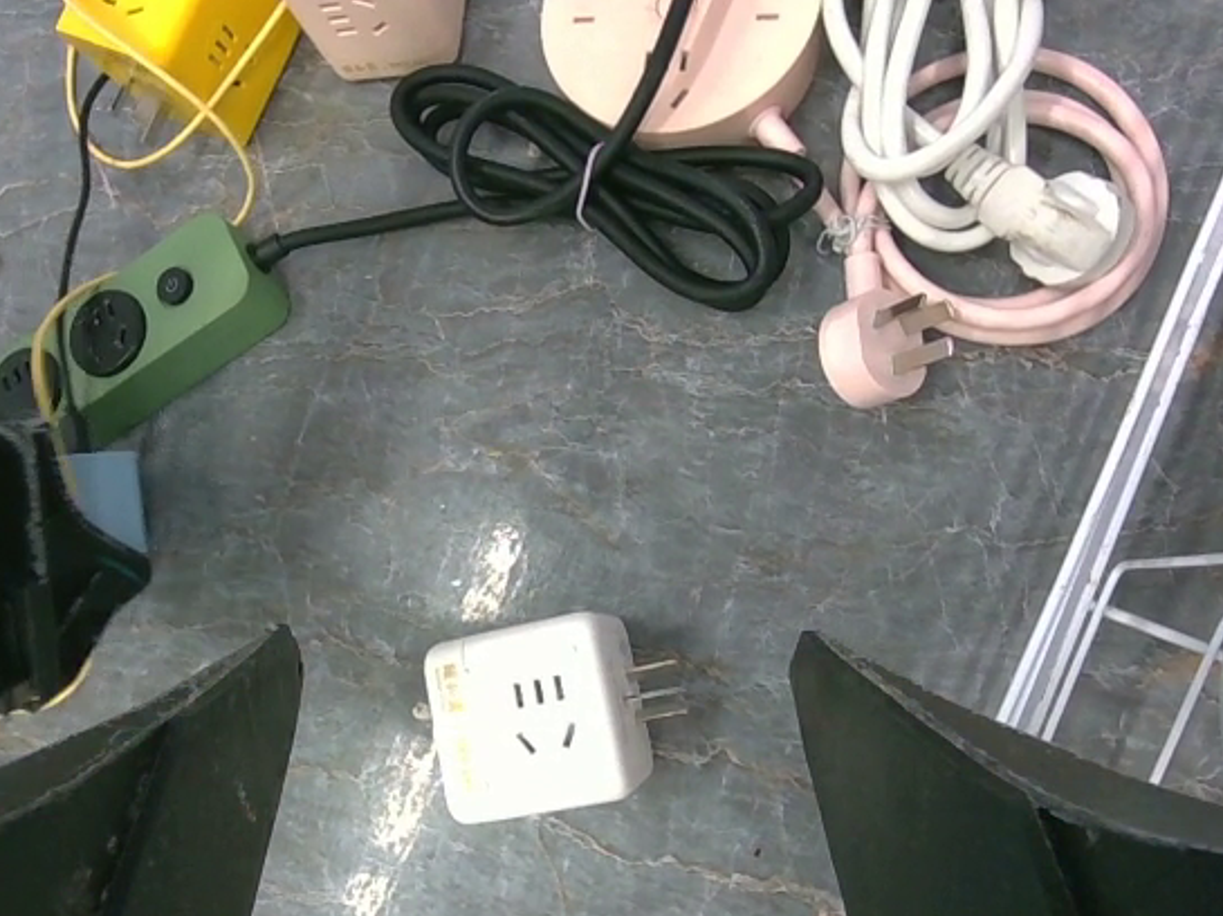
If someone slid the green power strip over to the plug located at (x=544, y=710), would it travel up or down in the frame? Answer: down
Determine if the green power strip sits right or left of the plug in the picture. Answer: left
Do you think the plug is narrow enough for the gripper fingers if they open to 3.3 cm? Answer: No
